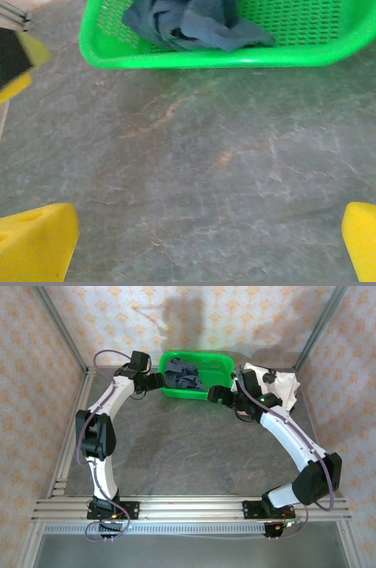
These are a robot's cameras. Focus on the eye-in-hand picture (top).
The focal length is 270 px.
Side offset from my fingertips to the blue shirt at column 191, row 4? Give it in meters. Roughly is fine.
0.02 m to the left
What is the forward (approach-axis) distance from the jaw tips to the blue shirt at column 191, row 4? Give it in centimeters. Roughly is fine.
approx. 22 cm
